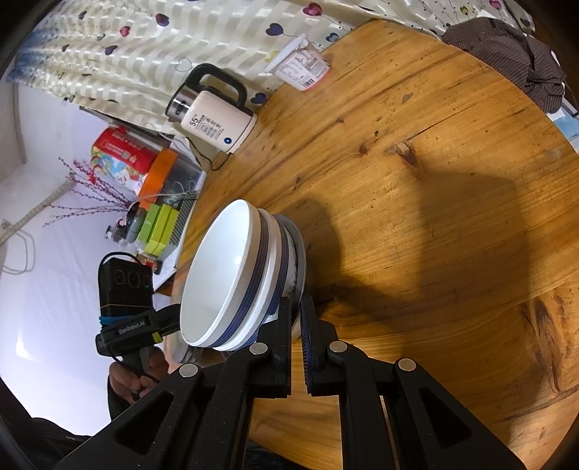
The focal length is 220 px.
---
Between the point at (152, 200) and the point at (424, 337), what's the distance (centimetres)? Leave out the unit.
94.5

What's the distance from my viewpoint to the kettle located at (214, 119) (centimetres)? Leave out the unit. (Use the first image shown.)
48.5

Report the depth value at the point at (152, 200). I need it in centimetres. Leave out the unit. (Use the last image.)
76.5

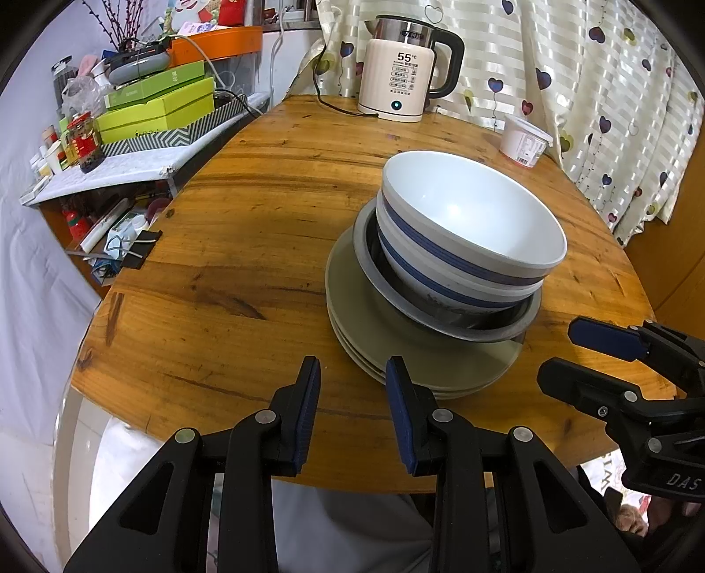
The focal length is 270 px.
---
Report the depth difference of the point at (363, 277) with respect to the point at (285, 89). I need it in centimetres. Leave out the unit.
-41.6

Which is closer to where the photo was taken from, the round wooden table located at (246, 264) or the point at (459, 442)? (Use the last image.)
point at (459, 442)

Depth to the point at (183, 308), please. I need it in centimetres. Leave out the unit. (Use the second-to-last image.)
16.9

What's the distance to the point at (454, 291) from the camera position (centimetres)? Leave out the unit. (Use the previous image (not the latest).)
9.5

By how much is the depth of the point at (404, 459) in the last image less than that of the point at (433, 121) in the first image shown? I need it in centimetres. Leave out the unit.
6.2

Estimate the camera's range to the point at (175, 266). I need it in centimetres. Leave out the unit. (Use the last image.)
20.6

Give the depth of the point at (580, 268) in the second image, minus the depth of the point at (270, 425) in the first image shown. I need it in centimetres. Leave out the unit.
11.7

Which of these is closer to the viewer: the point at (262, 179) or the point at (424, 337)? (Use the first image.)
point at (424, 337)

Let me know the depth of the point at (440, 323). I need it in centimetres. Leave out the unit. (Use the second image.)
12.1

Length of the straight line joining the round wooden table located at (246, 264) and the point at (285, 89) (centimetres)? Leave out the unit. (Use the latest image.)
68.4

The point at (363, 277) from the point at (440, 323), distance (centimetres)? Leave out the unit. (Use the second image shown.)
6.9

